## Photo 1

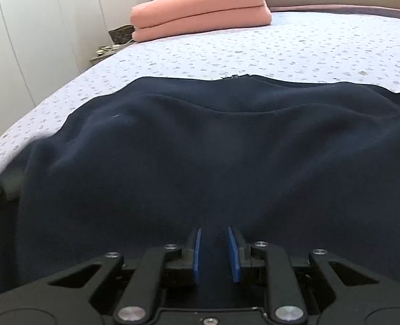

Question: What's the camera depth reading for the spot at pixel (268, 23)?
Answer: 103.6 cm

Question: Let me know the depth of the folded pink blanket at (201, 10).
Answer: 103.1 cm

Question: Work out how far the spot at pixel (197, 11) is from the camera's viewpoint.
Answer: 103.7 cm

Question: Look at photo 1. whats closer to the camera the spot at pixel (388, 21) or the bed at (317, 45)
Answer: the bed at (317, 45)

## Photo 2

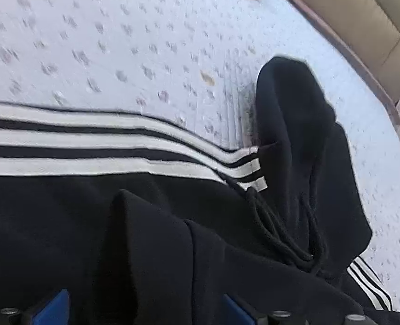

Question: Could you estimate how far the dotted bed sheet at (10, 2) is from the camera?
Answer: 25.2 cm

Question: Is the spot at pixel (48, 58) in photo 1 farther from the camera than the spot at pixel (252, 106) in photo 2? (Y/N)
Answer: Y

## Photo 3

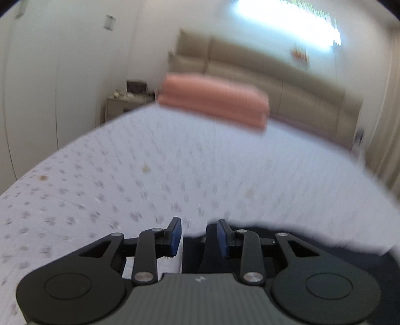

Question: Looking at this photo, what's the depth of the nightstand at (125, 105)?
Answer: 133.1 cm

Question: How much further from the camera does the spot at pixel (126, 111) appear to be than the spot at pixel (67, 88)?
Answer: 51.5 cm

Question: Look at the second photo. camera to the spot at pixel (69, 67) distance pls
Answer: 25.6 cm

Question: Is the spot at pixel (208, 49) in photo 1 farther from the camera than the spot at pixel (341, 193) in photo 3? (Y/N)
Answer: Y

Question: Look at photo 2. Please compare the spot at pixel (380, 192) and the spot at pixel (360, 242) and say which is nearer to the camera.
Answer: the spot at pixel (360, 242)

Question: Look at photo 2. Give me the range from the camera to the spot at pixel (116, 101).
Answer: 27.1 cm

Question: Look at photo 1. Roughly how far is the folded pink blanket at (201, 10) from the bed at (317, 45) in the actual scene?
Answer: 56.3 cm

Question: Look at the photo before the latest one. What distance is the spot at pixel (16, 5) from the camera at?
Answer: 25.5 cm

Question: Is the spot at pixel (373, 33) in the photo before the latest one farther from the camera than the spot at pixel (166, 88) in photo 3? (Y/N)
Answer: Y

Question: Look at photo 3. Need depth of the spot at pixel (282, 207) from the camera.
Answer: 39.7 cm

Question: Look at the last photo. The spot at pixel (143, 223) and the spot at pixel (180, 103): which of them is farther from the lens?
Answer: the spot at pixel (180, 103)

